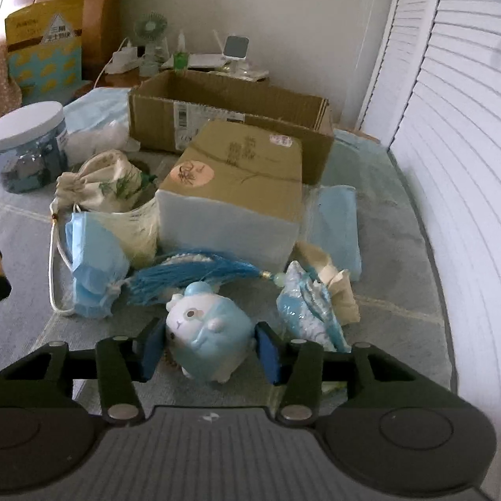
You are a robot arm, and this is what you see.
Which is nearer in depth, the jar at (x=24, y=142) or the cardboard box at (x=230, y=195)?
the cardboard box
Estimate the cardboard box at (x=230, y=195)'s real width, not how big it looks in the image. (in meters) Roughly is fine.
approx. 0.09 meters
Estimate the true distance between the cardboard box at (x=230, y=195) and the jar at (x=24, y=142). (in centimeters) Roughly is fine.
approx. 22 centimeters
